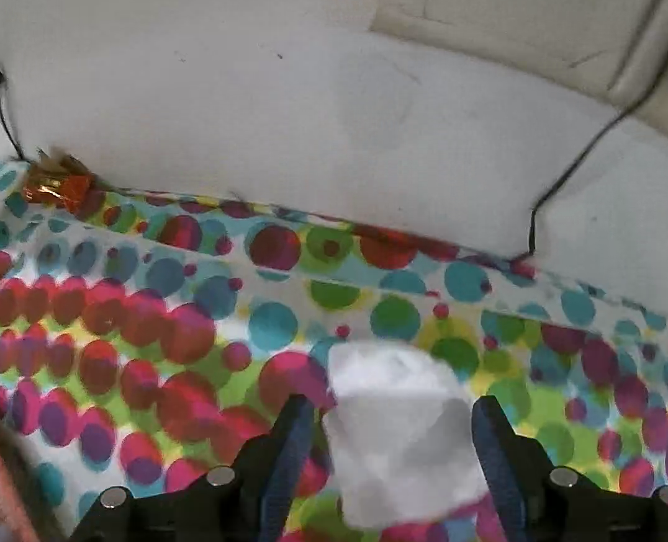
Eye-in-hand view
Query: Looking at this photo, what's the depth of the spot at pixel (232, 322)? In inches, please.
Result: 7
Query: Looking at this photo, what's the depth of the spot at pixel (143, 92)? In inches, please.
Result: 6
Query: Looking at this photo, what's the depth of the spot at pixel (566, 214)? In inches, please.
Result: 6
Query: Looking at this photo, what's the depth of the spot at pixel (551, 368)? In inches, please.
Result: 6
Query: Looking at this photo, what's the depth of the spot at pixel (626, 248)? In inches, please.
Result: 6
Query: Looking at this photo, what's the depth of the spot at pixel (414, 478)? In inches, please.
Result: 4
